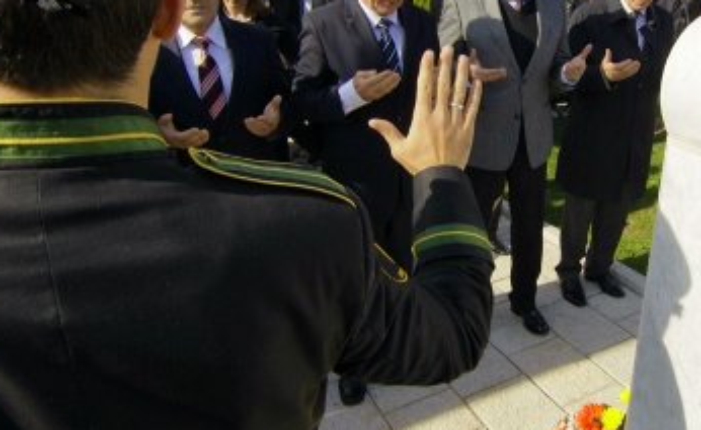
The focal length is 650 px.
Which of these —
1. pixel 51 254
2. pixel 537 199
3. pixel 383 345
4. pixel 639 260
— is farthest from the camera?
pixel 639 260

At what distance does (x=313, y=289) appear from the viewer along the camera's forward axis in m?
0.93

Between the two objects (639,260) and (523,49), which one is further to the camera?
(639,260)

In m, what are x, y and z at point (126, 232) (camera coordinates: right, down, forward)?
(-0.25, 0.02, 0.83)

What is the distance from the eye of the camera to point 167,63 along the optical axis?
2876 millimetres

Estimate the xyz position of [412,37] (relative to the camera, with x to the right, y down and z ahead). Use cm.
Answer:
(31, -87, 317)

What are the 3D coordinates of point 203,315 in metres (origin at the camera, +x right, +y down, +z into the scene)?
(-0.17, 0.12, 0.86)

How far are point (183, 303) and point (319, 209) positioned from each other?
0.69ft

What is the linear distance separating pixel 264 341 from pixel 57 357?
223 mm

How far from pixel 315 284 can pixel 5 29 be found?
462 mm

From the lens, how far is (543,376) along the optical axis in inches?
137

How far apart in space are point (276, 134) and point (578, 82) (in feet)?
5.59

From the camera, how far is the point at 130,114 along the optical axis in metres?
0.88

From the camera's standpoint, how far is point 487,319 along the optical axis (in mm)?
1149

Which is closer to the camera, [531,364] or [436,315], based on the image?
[436,315]

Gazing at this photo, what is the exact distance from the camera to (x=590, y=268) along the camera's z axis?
4.28 meters

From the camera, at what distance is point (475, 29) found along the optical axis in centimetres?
332

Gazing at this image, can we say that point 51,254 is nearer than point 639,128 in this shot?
Yes

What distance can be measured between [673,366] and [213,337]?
0.99m

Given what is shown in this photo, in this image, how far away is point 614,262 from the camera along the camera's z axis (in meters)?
4.52

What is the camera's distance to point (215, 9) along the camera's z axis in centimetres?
300

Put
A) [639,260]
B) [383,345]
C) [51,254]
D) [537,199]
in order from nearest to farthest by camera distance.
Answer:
[51,254] → [383,345] → [537,199] → [639,260]

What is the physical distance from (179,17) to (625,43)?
11.0ft
